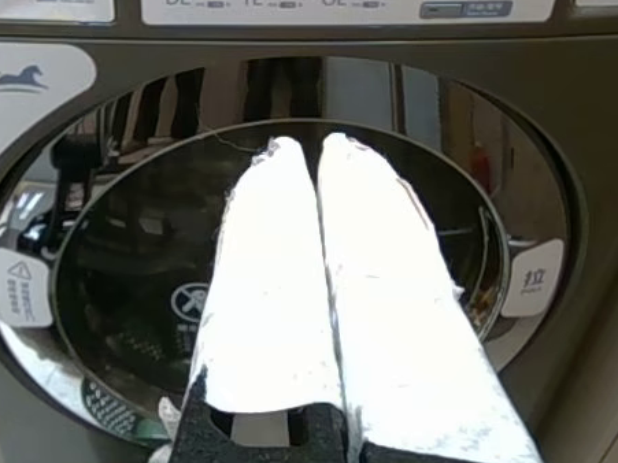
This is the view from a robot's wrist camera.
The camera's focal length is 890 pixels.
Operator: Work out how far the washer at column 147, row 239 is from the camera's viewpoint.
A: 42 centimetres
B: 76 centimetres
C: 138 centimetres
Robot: B
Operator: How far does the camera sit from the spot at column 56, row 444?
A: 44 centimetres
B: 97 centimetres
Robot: B
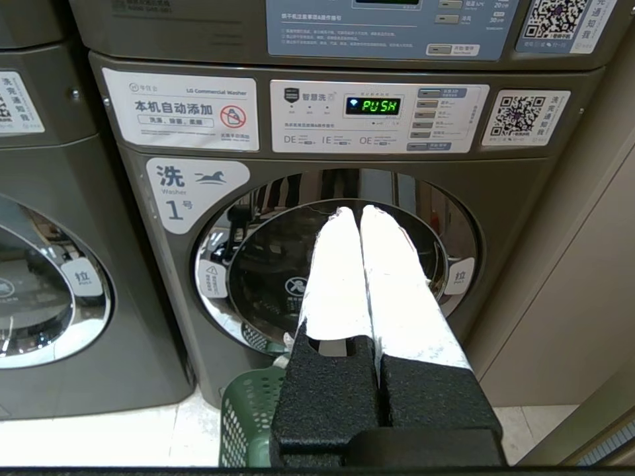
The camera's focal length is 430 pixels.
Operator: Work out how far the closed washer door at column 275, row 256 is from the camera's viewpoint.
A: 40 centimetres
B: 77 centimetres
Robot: B
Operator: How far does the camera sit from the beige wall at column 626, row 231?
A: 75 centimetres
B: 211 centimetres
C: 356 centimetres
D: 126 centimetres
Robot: A
